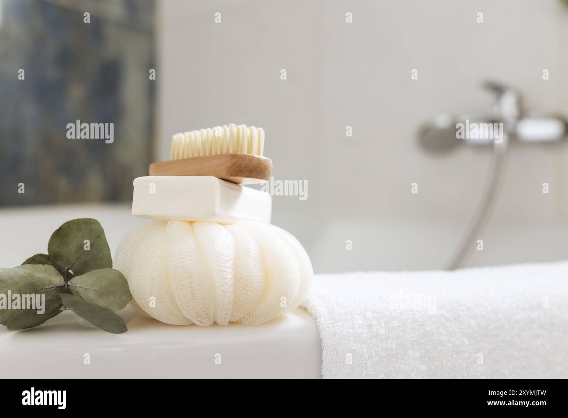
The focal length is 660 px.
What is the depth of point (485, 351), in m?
0.41
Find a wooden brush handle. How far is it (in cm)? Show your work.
Position in the image: (219, 168)
Edge pixels: (150, 166), (271, 168)
Size in pixels = √((271 - 150)² + (168 - 166)²) = 121 px
Actual size ≈ 7.6 cm
Depth = focal length × actual size / size in pixels = 660 × 7.6 / 121 = 41.5 cm
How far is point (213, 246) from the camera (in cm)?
37.9
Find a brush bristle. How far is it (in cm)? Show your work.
Position in the image: (219, 141)
Edge pixels: (172, 146), (263, 137)
Size in pixels = √((263 - 172)² + (146 - 137)²) = 91 px
Actual size ≈ 6.1 cm
Depth = focal length × actual size / size in pixels = 660 × 6.1 / 91 = 44.2 cm
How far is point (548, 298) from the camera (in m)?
0.45
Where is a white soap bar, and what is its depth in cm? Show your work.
Position in the image: (198, 200)
Edge pixels: (134, 195), (271, 205)
Size in pixels = √((271 - 134)² + (205 - 195)²) = 137 px
Actual size ≈ 8.3 cm
Depth = focal length × actual size / size in pixels = 660 × 8.3 / 137 = 40.0 cm
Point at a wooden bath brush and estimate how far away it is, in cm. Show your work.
Position in the image: (219, 155)
Edge pixels: (150, 164), (268, 158)
Size in pixels = √((268 - 150)² + (164 - 158)²) = 118 px
Actual size ≈ 7.8 cm
Depth = focal length × actual size / size in pixels = 660 × 7.8 / 118 = 43.6 cm
